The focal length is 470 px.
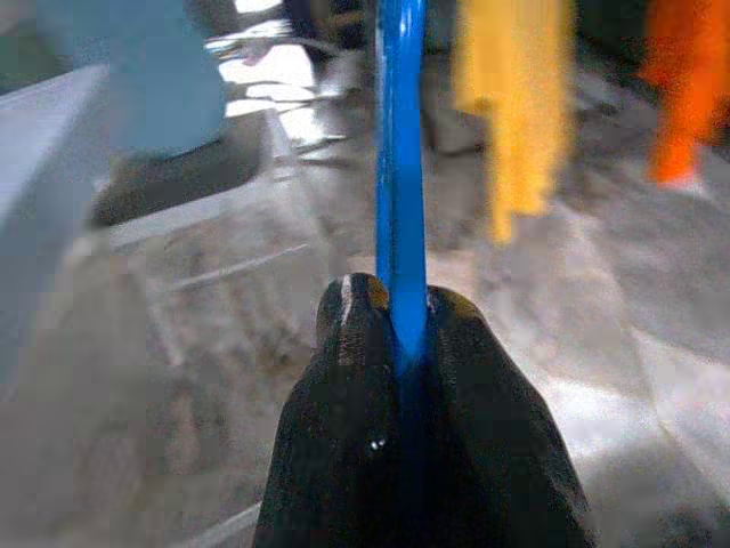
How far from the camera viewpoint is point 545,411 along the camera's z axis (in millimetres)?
63

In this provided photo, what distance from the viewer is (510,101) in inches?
27.82

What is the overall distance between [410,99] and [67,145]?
0.324 m

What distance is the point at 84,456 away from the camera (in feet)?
2.945

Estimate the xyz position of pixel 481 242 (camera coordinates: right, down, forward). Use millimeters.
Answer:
(262, -71, 1083)

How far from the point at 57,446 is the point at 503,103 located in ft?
3.464

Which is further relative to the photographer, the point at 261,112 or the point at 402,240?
the point at 261,112

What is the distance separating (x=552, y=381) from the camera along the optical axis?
0.842m

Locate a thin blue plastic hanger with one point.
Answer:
(399, 171)

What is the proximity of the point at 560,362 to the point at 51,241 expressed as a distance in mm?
824

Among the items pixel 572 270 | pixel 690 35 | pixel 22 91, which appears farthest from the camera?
pixel 572 270

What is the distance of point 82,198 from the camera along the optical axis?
1.062 feet

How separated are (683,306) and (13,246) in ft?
3.366

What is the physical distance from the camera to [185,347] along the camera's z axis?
1.037 meters

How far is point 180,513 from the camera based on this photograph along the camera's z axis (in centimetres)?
81.2

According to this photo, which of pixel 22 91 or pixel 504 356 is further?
pixel 22 91

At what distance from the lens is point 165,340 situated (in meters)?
1.003

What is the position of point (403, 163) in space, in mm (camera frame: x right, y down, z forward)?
(7, -22, 94)
